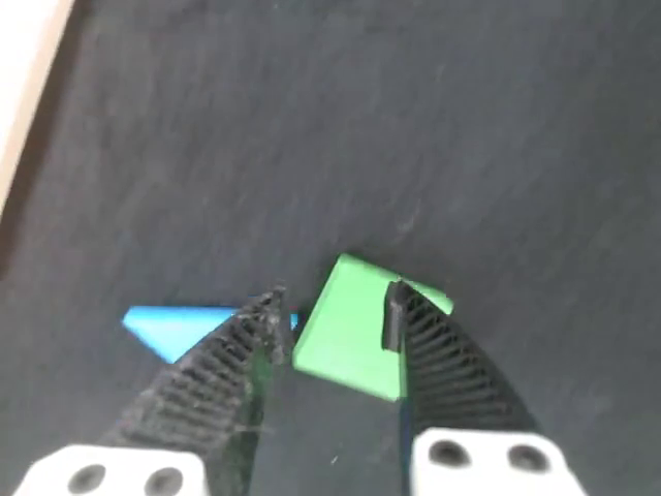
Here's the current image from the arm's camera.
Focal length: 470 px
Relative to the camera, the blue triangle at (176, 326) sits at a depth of 136 mm.
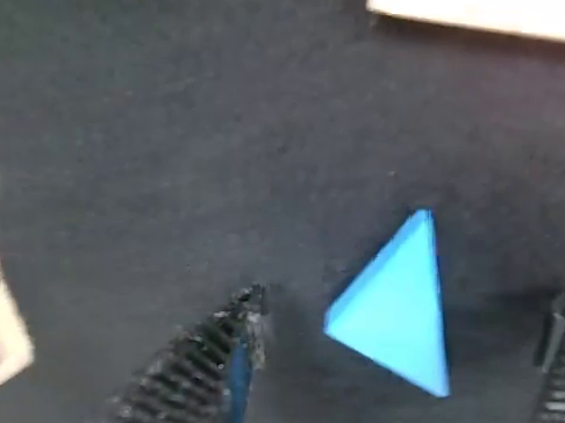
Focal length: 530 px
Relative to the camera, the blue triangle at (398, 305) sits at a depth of 112 mm.
